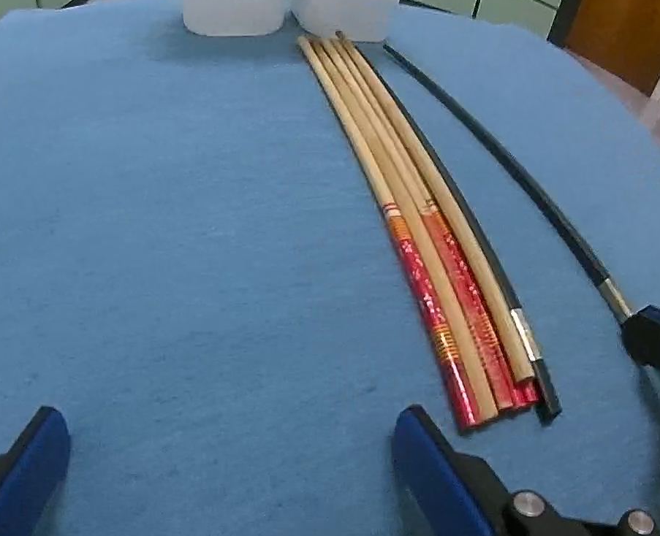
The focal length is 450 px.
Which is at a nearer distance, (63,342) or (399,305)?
(63,342)

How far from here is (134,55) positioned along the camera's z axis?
0.23m

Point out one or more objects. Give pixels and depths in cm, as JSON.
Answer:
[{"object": "blue counter", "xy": [121, 255], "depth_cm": 13.9}]

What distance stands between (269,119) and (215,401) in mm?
135

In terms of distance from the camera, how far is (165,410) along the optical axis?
0.363 ft

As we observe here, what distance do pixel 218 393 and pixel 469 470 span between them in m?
0.07

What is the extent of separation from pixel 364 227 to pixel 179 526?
0.12 metres

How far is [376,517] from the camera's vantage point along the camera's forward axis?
10.5 centimetres

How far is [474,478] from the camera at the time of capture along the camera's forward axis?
85 mm

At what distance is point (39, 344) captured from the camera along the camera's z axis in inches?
4.46

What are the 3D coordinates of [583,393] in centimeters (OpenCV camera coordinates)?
(9.5, 4.2, 14.1)

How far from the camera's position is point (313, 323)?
5.39 inches

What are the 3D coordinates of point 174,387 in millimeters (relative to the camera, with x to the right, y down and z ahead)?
(-42, 33, 115)

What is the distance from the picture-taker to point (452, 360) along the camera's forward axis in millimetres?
135

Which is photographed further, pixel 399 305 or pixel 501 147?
pixel 501 147

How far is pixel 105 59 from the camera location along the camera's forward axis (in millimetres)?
221

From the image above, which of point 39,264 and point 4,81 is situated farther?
point 4,81

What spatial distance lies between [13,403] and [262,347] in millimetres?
76
